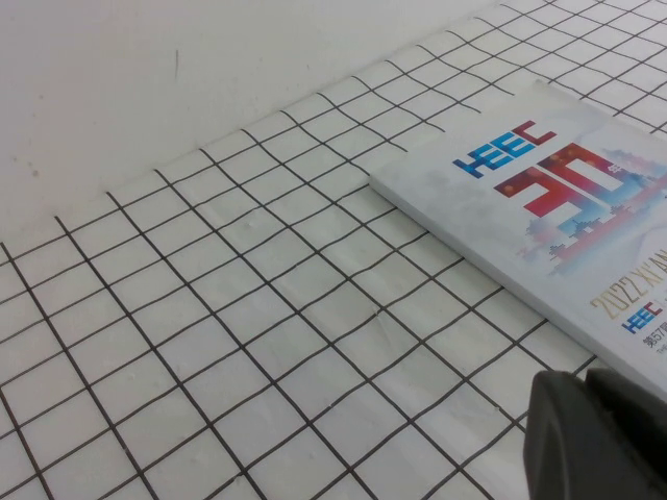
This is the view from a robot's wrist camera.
Along the camera's viewing axis, the point at (169, 419) is 408 millimeters out.
The point at (537, 143) and the point at (179, 196) sit about 325 millimeters from each other.
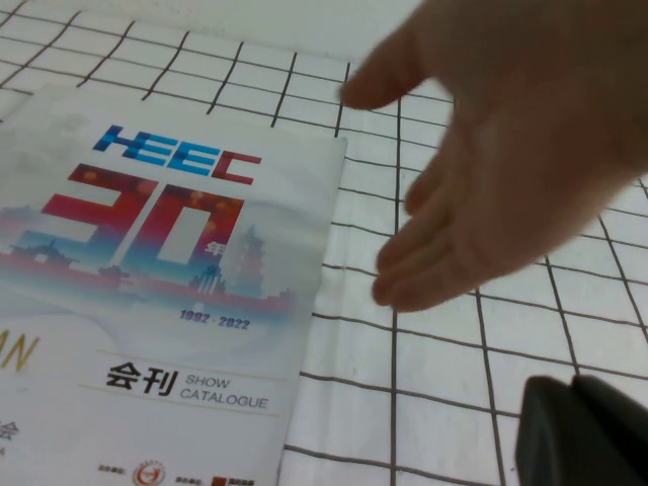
Along the camera's viewing axis, the point at (80, 186) is 358 millimeters out.
The point at (340, 59) and the point at (356, 411) sit about 386 millimeters from each other.
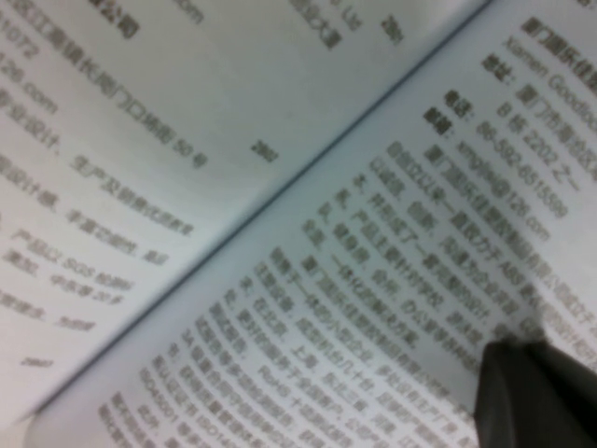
Along the camera's viewing axis, the point at (482, 333) is 121 millimeters out.
The point at (590, 30) and the point at (451, 353) sit about 72 millimeters from each other.
